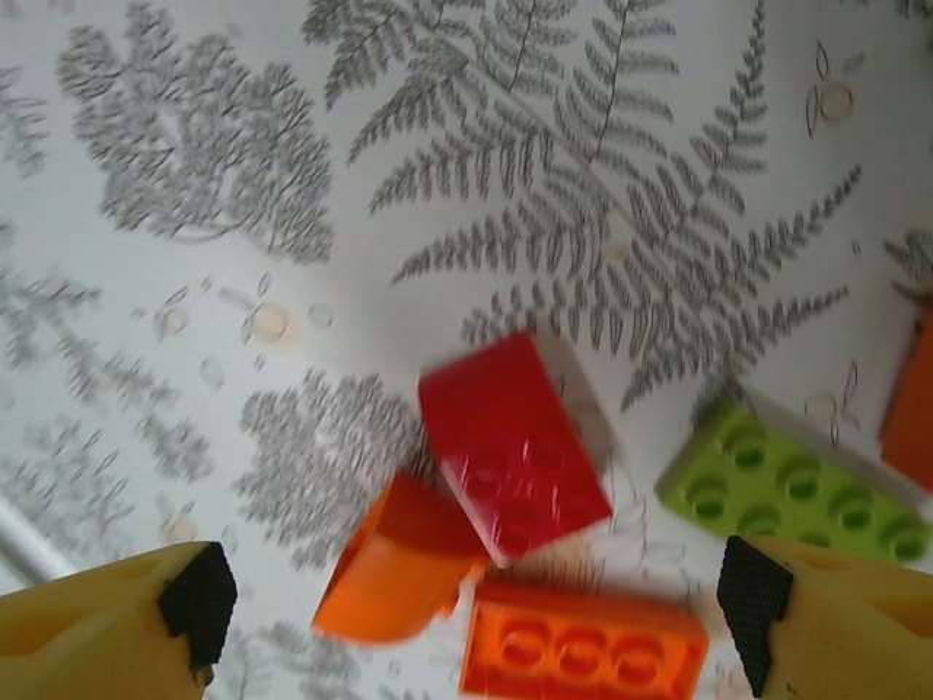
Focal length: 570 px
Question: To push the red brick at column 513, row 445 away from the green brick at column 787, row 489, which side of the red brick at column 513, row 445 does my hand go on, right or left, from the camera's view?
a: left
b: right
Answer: b

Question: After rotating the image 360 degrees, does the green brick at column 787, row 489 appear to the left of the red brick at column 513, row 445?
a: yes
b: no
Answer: b

